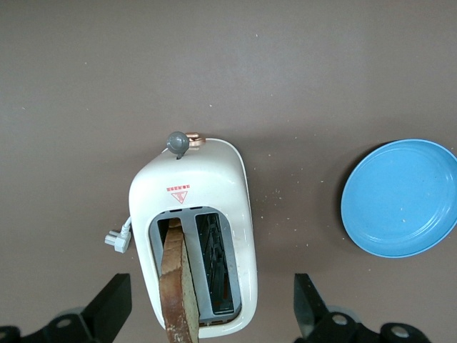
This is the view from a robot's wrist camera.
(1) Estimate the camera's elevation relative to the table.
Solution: about 43.6 cm
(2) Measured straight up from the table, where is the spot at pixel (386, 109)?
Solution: about 0.0 cm
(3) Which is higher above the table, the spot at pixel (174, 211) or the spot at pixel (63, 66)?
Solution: the spot at pixel (174, 211)
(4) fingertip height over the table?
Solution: about 29.2 cm
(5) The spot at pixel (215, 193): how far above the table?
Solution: about 16.4 cm
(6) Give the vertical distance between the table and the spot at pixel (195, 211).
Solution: about 16.0 cm
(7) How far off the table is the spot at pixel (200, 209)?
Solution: about 16.1 cm
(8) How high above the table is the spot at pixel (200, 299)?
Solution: about 16.0 cm
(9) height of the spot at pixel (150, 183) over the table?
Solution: about 16.3 cm
